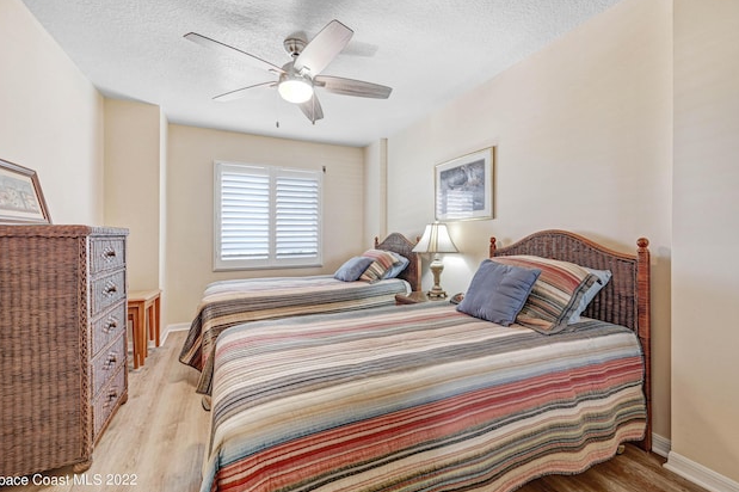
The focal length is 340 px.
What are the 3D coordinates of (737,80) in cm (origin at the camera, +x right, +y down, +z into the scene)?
(161, -72, 148)

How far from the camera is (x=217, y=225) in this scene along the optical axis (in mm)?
4366

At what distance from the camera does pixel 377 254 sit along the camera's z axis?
376 cm

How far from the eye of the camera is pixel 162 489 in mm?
1553

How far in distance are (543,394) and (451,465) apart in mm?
540

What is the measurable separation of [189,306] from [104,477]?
2882mm

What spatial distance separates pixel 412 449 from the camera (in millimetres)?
1120

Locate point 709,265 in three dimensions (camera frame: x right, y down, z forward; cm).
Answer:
(156, 9, 154)

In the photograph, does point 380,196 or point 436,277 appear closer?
point 436,277

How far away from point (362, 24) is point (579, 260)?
207cm

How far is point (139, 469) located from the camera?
1.67 metres

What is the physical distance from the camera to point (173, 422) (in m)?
2.14

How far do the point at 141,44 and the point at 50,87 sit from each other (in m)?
0.71

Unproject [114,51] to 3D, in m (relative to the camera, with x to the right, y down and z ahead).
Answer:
(-1.92, -1.46, 2.53)

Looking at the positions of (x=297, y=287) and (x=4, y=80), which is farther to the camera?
(x=297, y=287)

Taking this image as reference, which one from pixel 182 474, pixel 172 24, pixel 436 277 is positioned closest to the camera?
pixel 182 474

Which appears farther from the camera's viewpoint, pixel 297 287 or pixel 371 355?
pixel 297 287

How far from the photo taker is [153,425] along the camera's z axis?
209cm

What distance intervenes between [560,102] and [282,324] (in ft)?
7.79

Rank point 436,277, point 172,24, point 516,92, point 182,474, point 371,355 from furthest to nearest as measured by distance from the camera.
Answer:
point 436,277, point 516,92, point 172,24, point 182,474, point 371,355

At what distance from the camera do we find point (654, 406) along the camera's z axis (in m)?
1.84

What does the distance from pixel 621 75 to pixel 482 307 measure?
161 centimetres

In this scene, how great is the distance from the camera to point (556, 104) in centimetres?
238
